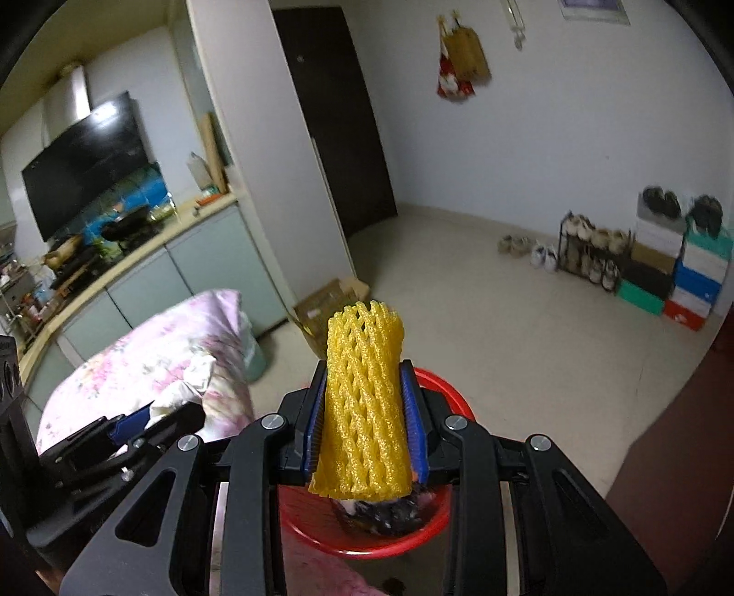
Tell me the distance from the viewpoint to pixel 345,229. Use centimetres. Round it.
224
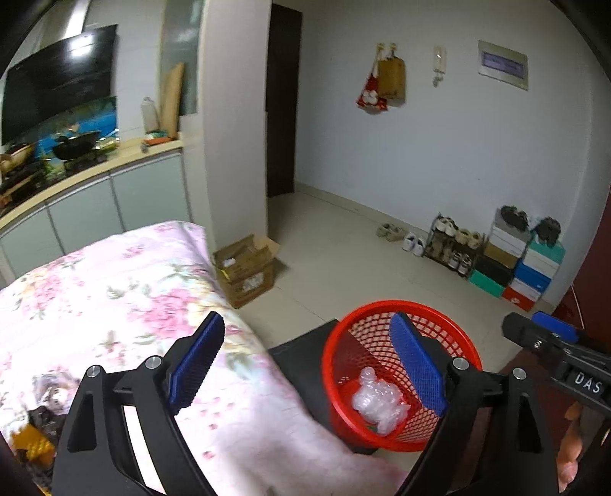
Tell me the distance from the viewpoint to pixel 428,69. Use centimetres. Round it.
112
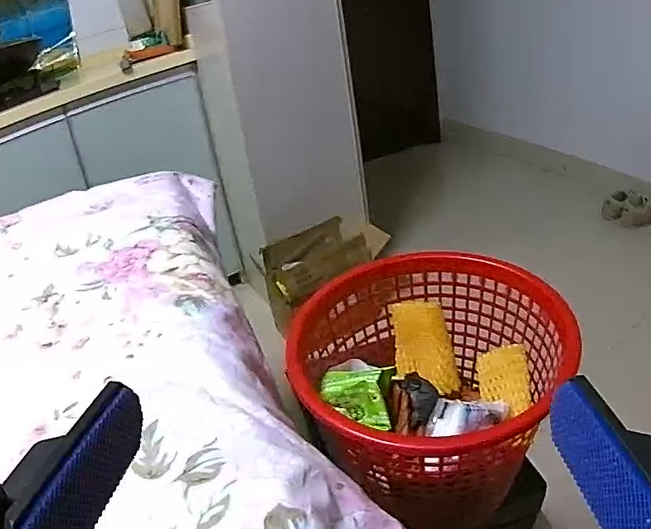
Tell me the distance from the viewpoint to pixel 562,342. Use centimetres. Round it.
32
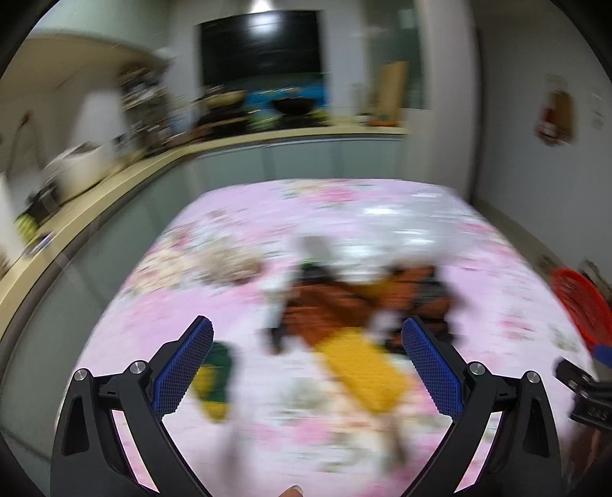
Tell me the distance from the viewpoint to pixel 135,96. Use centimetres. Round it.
83
